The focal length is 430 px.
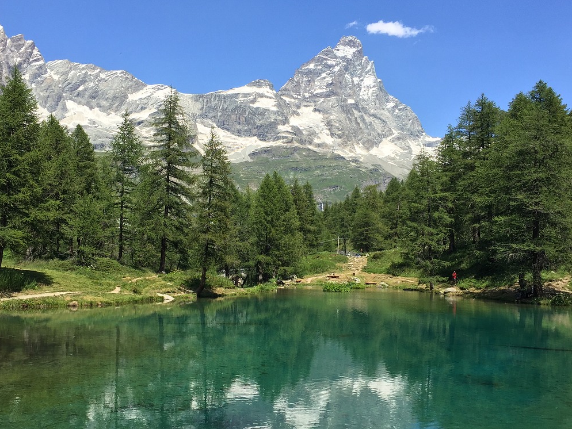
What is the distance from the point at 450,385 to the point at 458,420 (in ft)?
11.7

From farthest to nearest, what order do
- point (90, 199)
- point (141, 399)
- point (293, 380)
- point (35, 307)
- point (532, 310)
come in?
point (90, 199) → point (532, 310) → point (35, 307) → point (293, 380) → point (141, 399)

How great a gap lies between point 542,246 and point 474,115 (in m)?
24.8

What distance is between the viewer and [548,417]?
40.1 ft

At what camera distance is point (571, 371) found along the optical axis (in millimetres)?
17301

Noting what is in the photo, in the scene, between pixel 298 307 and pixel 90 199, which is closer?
pixel 298 307

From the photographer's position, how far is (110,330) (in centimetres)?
2318

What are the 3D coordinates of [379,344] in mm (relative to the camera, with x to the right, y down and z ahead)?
(4854, 6821, 22445)

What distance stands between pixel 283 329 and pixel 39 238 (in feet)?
77.6

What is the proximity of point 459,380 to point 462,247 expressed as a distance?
4452cm

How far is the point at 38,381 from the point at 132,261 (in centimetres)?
3724

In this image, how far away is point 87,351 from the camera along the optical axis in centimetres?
1827

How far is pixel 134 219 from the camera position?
154 feet

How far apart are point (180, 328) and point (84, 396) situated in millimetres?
12668

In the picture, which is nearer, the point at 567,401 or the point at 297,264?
the point at 567,401

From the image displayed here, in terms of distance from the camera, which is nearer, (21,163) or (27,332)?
(27,332)

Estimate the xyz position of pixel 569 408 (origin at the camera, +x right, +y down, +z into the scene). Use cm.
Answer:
(846, 581, 1312)

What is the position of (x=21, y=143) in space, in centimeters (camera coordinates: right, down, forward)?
(-2176, -583, 3450)

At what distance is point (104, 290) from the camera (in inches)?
1438

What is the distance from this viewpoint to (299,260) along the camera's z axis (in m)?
61.1

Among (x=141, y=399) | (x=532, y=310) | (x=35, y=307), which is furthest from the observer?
(x=532, y=310)

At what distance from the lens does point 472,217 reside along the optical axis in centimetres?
5217

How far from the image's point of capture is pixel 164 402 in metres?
12.5
